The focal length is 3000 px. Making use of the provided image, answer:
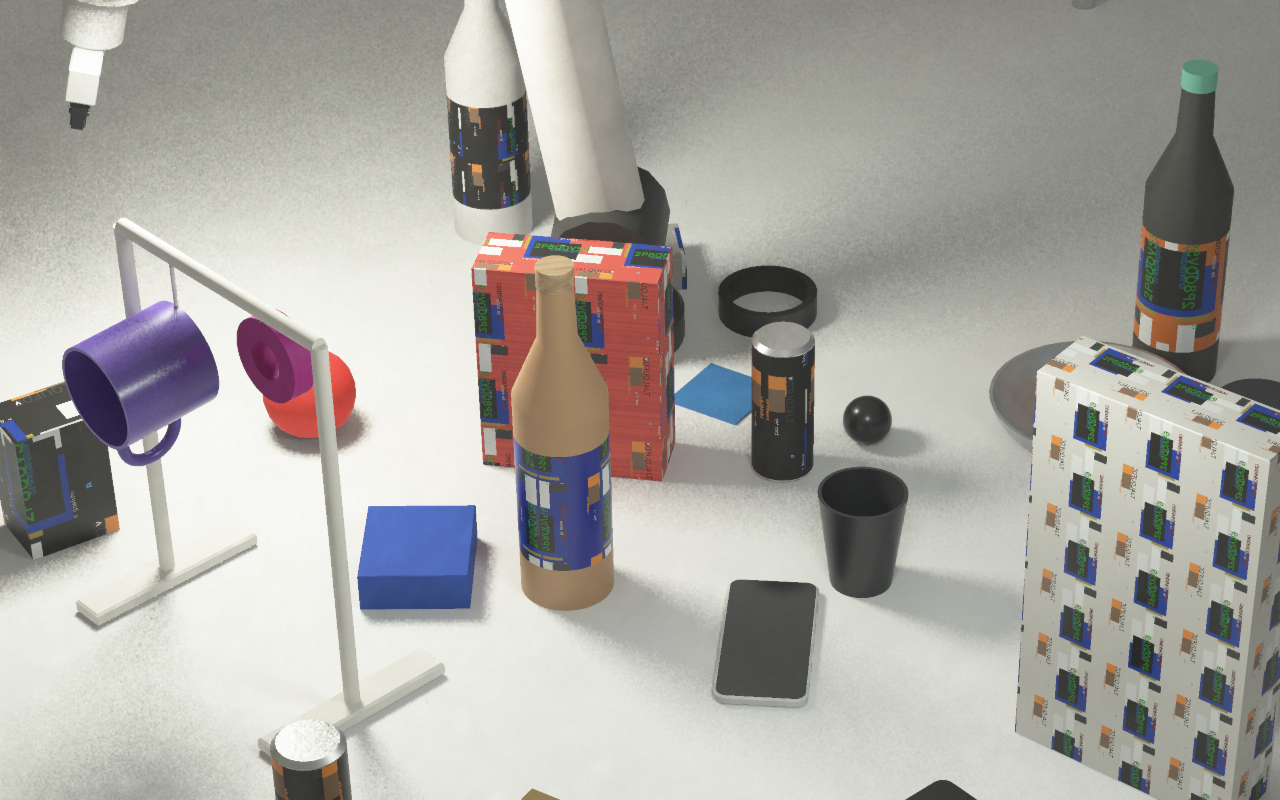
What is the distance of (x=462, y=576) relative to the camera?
2.403 meters

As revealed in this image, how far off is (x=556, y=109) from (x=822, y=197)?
45.6 centimetres

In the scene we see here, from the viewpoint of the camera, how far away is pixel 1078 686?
221.1 centimetres

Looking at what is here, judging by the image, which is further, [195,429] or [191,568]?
[195,429]

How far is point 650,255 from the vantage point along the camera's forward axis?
2.493 metres

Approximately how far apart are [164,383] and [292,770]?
33.9 cm

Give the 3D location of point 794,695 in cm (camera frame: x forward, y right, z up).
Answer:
(230.7, 11.9, -22.7)

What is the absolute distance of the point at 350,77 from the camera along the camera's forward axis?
3208 millimetres

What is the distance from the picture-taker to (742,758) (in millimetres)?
2259

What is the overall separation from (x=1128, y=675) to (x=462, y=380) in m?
0.771

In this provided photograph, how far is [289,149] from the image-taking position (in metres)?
3.076

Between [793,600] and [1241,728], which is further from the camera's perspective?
[793,600]

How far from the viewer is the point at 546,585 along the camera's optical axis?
7.895 ft

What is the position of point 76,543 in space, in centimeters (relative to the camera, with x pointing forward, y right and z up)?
(250.4, -47.1, -12.0)

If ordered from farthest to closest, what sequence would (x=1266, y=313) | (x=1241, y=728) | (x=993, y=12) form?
(x=993, y=12)
(x=1266, y=313)
(x=1241, y=728)

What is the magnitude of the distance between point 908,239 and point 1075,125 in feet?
0.964

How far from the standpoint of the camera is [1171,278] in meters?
2.606
